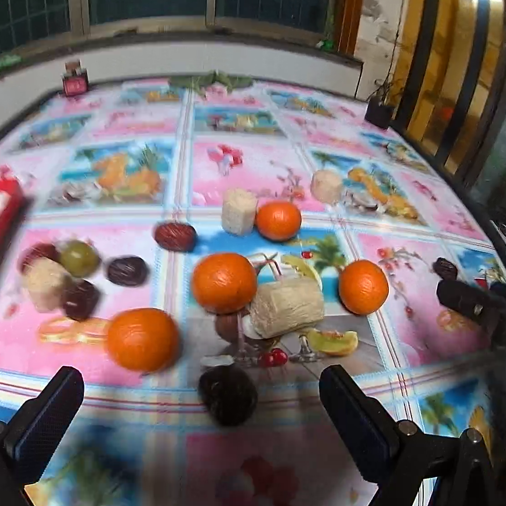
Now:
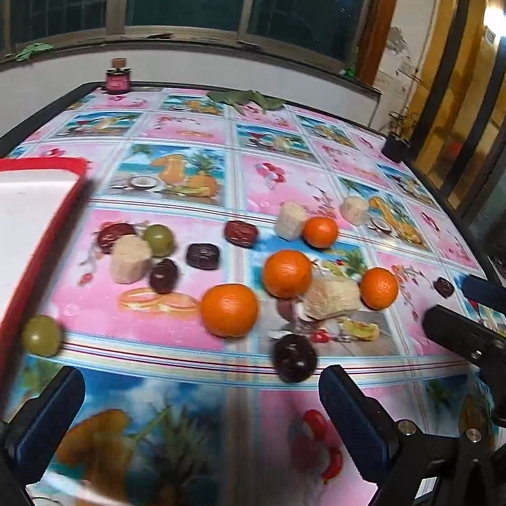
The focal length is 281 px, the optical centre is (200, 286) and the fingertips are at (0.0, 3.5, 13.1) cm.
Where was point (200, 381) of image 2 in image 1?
[115, 423]
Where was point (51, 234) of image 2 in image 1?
out of view
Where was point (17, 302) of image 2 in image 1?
out of view
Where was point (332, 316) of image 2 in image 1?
[292, 330]
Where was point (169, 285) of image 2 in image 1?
[85, 310]
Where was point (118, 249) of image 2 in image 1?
[29, 277]
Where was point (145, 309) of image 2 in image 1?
[62, 340]
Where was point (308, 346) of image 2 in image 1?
[243, 378]
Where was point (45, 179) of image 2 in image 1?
out of view
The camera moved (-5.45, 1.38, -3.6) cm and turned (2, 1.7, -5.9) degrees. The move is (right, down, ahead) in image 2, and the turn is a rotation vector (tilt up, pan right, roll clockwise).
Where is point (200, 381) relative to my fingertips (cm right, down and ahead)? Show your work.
Match in image 1: (115, 423)
Lens distortion: too large to triangulate
Estimated depth ≈ 15.8 cm
Right of the camera ≈ 0.0 cm
Down from the camera ≈ 5.5 cm
Offset = (right, down, depth) − fingertips = (0.0, 5.5, 15.8) − (0.0, 3.5, 13.1) = (0.0, 2.0, 2.7) cm
Between the fingers? no
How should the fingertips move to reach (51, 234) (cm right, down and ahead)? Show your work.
Match in image 1: out of view, so can't triangulate
Estimated depth ≈ 18.3 cm
Right of the camera ≈ -11.0 cm
Down from the camera ≈ -3.9 cm
Offset = (right, down, depth) − fingertips = (-11.0, -3.9, 18.3) − (0.0, 3.5, 13.1) = (-11.0, -7.4, 5.2) cm
Between the fingers? no
